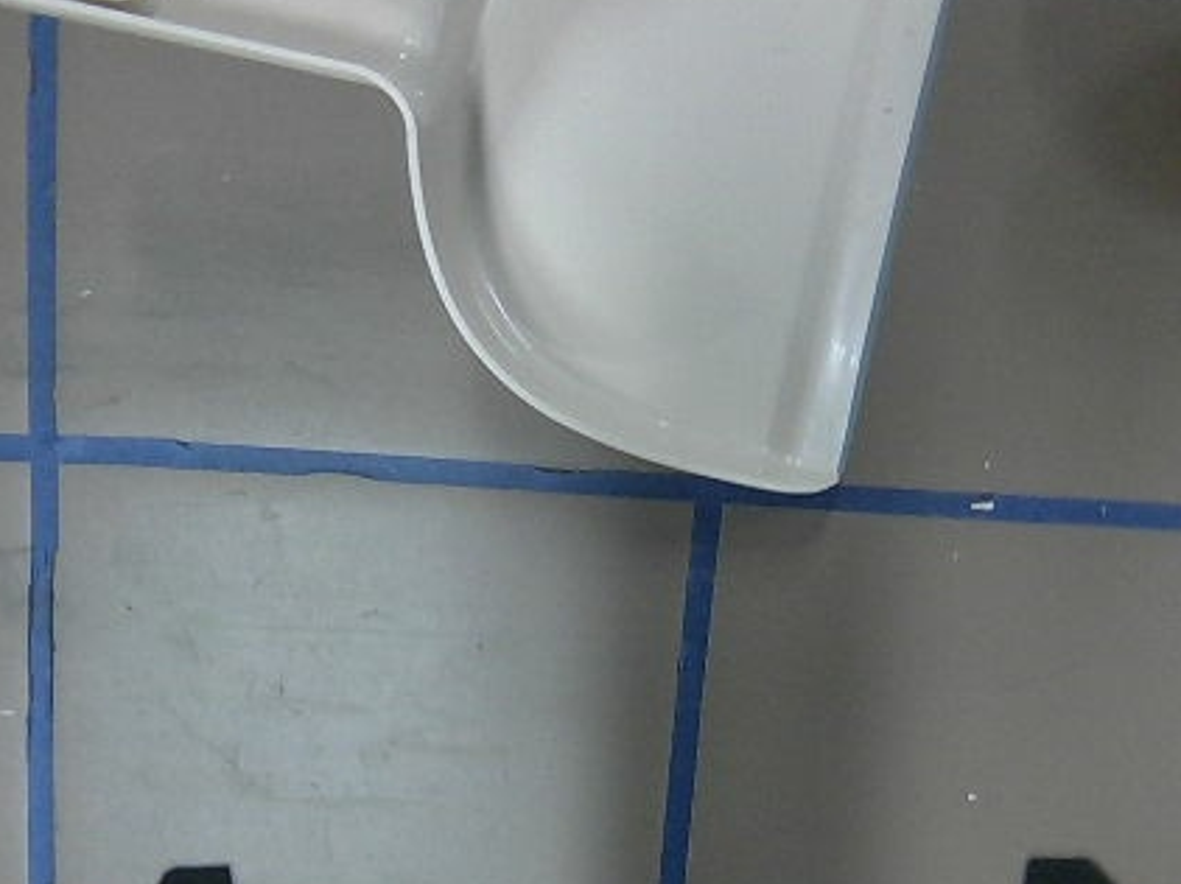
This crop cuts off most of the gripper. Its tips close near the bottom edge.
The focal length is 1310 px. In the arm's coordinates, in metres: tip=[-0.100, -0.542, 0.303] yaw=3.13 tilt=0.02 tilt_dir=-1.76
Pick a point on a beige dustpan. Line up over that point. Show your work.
Beige dustpan: at (681, 169)
Where the gripper would land: (583, 508)
Error right in the picture ≈ 0.034 m
Error up in the picture ≈ 0.116 m
Picture right, in the arm's axes = (cos(yaw), sin(yaw)) = (cos(3.13), sin(3.13)) = (-1.000, 0.012)
Picture up, in the arm's axes = (-sin(yaw), cos(yaw)) = (-0.012, -1.000)
Move = error right × picture right + error up × picture up = 0.034 × (-1.000, 0.012) + 0.116 × (-0.012, -1.000) = (-0.035, -0.116) m
Target = tip + move = (-0.100, -0.542) + (-0.035, -0.116) = (-0.135, -0.658) m
Length of the move = √((-0.035)² + (-0.116)²) = 0.121 m
Lined up to begin with (within 0.02 m)? 0.121 ≥ 0.02, so no
